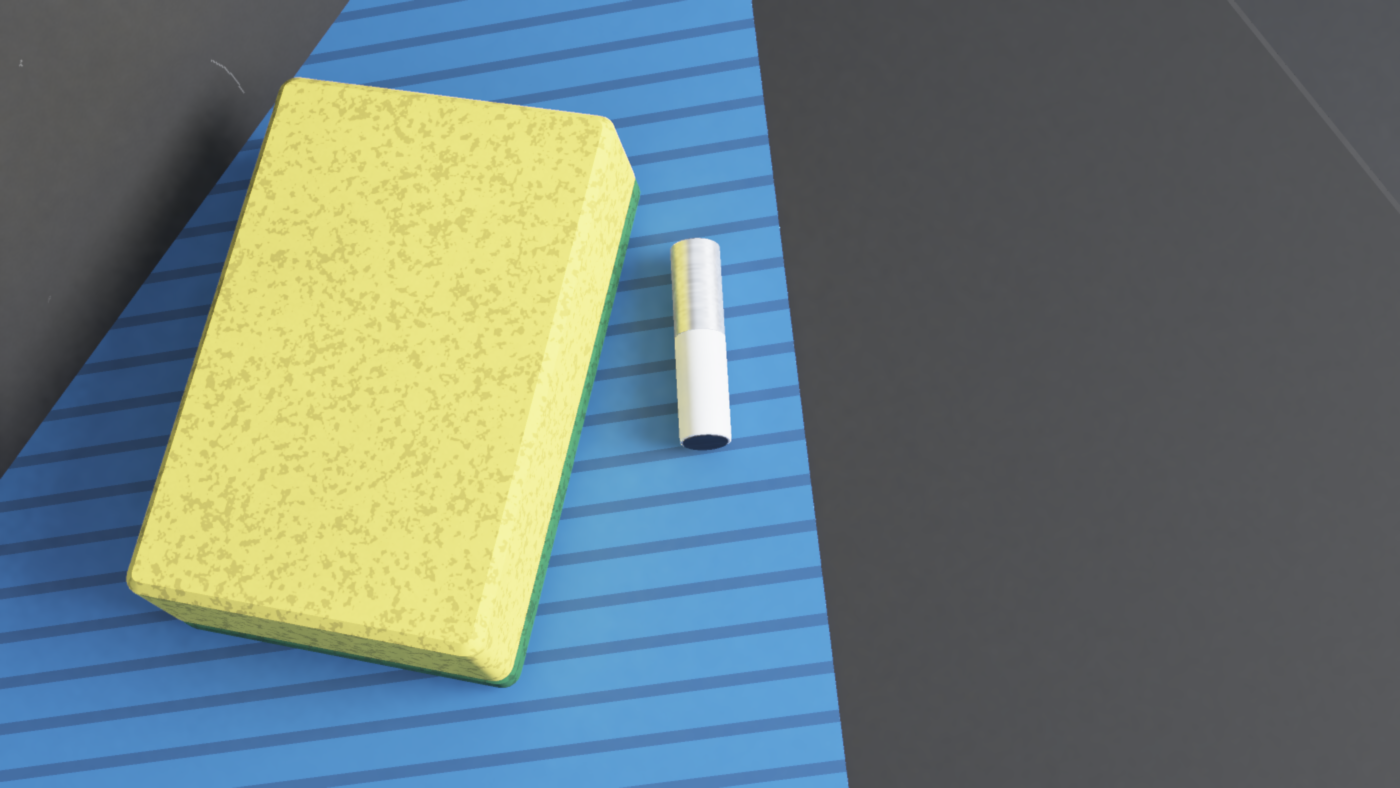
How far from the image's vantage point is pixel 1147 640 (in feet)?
1.288

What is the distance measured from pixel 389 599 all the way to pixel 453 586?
0.041 ft

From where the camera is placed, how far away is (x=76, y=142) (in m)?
0.410

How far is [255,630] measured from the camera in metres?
0.407

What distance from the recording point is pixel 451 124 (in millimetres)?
418

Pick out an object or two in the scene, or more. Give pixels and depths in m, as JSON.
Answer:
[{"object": "sponge", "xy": [393, 380], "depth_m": 0.400}]

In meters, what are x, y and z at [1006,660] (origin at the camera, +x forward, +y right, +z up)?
(0.396, 0.060, -0.052)

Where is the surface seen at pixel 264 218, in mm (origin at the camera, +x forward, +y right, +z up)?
(417, -90, 36)

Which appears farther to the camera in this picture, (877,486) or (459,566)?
(877,486)

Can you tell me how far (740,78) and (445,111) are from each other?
6.9cm

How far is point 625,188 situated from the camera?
428mm

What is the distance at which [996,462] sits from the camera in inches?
16.12

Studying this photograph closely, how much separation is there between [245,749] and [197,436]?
65mm

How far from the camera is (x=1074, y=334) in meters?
0.416

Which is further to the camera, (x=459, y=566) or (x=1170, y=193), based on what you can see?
(x=1170, y=193)

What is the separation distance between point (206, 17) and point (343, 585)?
12.8 centimetres

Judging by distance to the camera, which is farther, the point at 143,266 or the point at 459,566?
the point at 143,266

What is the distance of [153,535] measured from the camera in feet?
1.302
